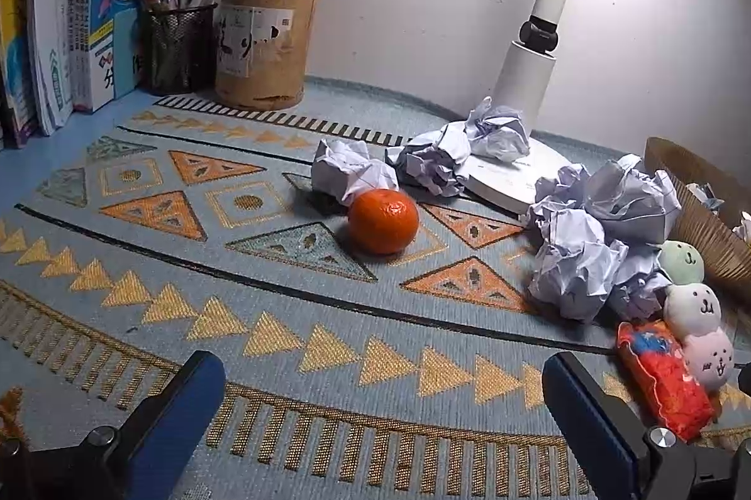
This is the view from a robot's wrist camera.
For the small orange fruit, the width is 4 cm.
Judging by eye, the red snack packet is 18 cm from the camera.
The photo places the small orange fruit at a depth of 21 cm.
